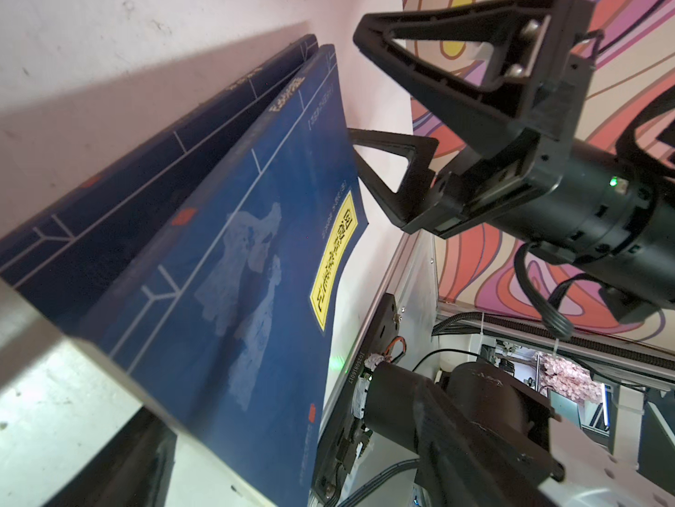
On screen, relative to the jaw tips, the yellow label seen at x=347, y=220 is higher.
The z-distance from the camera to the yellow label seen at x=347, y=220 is 8 inches.
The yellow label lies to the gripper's right.
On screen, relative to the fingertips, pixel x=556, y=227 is higher.
